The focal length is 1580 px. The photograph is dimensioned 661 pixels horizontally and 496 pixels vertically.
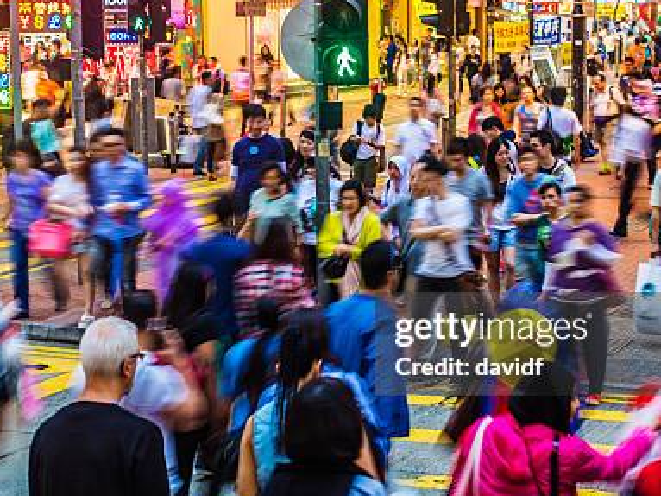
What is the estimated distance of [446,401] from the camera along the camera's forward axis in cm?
1127

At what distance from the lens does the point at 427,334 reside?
36.1ft

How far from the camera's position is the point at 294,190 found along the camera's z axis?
12.8m

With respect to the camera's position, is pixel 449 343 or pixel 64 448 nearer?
pixel 64 448

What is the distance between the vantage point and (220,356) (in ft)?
26.1

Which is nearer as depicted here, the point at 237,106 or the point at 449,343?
the point at 449,343

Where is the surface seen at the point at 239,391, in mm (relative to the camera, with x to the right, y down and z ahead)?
(-421, 659, 7293)

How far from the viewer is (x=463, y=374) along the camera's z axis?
9416mm

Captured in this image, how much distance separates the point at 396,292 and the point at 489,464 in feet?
24.9

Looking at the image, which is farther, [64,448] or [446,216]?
[446,216]

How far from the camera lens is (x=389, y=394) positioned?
797 centimetres

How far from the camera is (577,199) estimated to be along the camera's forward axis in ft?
34.7

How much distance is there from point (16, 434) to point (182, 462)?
10.5ft

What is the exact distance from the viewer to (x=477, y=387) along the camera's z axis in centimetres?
654

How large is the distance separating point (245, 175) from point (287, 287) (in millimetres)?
6267

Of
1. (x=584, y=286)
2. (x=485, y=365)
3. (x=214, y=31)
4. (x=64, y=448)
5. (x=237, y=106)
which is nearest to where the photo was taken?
(x=64, y=448)

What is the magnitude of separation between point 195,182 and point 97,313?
11.2 meters

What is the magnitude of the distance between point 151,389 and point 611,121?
73.6 feet

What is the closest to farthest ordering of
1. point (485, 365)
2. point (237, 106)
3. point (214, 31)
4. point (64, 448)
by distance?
point (64, 448) < point (485, 365) < point (237, 106) < point (214, 31)

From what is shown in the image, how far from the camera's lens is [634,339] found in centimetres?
1306

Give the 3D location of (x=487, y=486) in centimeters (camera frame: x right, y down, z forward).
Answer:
(52, 78, 524)

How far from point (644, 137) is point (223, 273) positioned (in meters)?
10.8

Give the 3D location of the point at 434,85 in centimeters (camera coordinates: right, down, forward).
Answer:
(160, -251, 2456)
